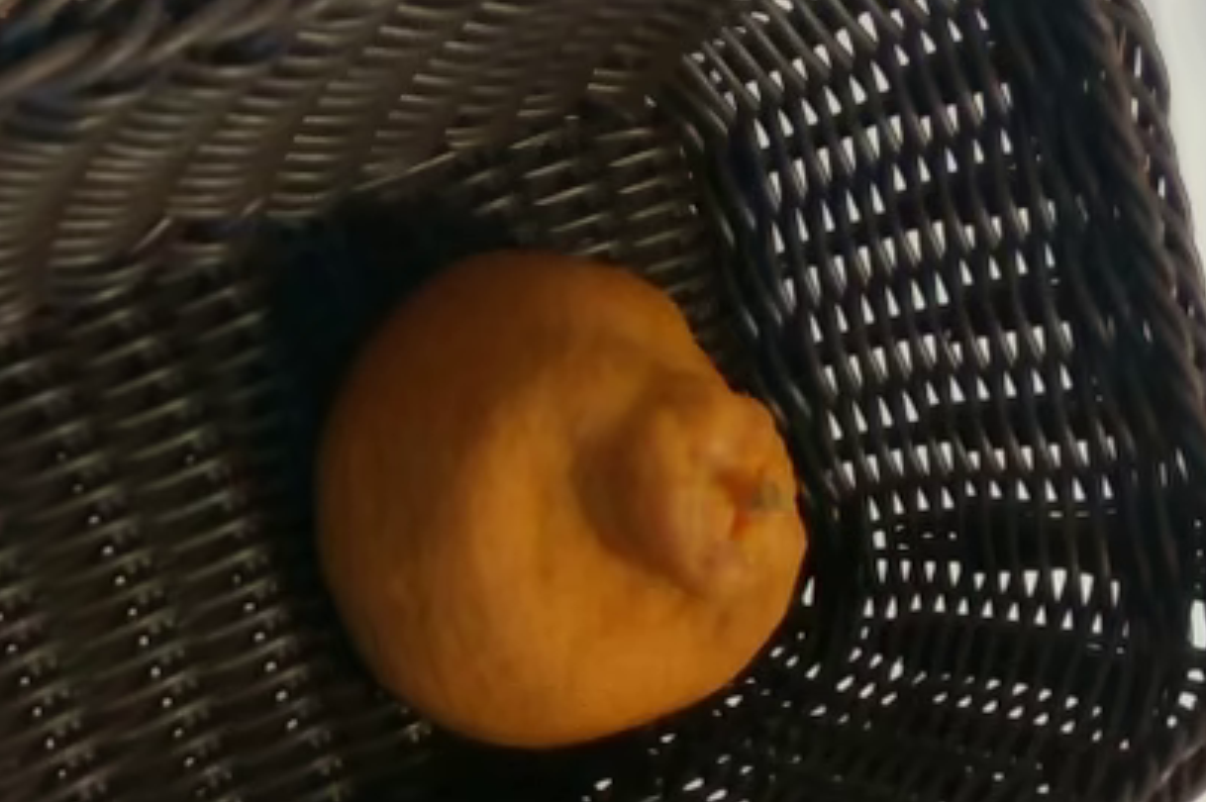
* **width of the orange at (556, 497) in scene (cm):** 5.7
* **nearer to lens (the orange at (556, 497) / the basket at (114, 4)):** basket
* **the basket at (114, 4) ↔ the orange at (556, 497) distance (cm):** 7.7
